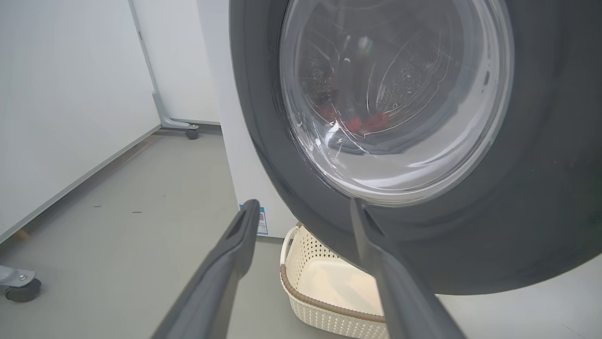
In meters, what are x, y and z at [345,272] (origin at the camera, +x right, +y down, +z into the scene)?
(0.106, 0.242, 0.536)

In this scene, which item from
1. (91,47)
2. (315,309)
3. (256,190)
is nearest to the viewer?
(315,309)

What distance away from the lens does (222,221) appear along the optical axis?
0.642 m

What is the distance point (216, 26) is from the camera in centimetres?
36.9

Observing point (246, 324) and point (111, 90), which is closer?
point (246, 324)

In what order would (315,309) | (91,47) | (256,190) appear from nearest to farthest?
(315,309), (256,190), (91,47)

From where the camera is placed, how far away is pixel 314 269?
1.735ft

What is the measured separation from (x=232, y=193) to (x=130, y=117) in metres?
0.604

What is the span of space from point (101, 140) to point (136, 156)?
4.79 inches

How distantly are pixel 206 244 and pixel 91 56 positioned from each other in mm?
780

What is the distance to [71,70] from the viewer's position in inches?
28.50

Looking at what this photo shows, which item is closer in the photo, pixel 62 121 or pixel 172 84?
pixel 62 121

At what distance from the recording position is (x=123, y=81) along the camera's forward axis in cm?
90.9

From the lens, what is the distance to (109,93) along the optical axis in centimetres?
86.5

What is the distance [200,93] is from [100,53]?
0.357 meters

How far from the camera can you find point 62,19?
0.684 meters

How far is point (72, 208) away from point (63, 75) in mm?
419

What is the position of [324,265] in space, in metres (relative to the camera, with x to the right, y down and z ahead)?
(0.058, 0.228, 0.543)

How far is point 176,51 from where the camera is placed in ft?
3.156

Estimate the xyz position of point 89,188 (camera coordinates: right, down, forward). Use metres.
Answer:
(-0.677, 0.059, 0.724)

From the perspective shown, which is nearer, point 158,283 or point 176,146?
point 158,283

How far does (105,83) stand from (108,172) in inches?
13.12

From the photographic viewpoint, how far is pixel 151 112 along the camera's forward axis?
3.476 ft
